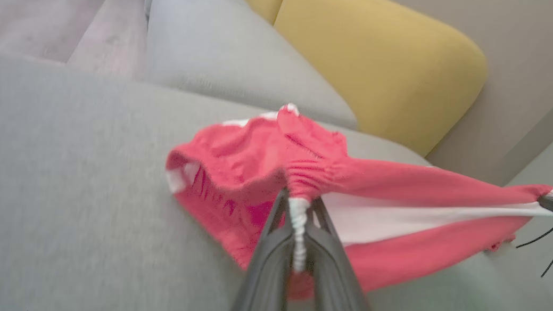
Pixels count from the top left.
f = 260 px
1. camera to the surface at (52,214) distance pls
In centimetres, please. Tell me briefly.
The depth of the surface at (52,214) is 17.3 cm.
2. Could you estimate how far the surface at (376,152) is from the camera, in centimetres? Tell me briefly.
The surface at (376,152) is at a depth of 51.1 cm.
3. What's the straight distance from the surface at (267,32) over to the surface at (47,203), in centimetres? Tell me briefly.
The surface at (47,203) lies at a distance from the surface at (267,32) of about 104.5 cm.
